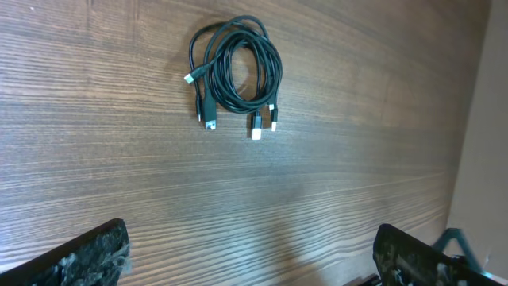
(1) How far ahead of the fingertips is the small plug at (x=256, y=122), measured along the gripper's pointing direction in centimeters? Answer in a sentence.
Solution: Measured along the approach axis, the fingertips are short of the small plug at (x=256, y=122) by 23.1 centimetres.
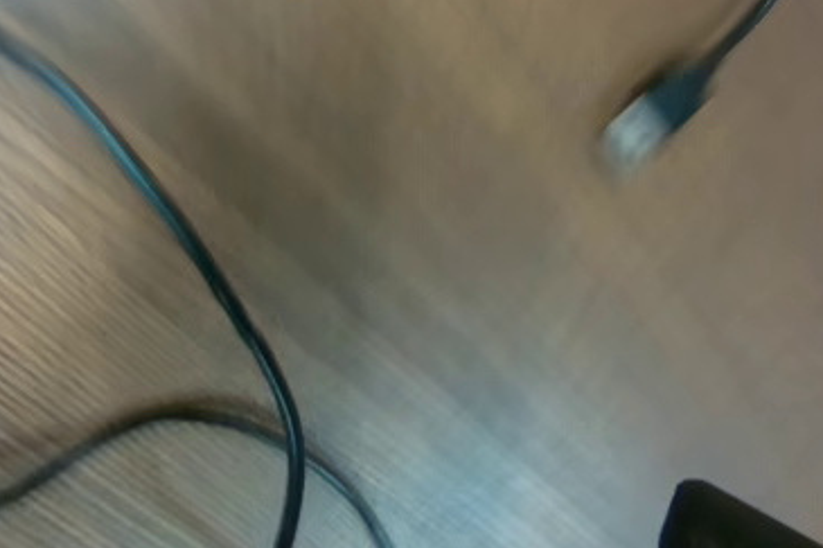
(2) How far ahead of the fingertips is the small plug at (x=670, y=100), measured along the gripper's pointing direction in centimeters? Answer in a sentence.
Solution: Measured along the approach axis, the fingertips are short of the small plug at (x=670, y=100) by 11.9 centimetres.
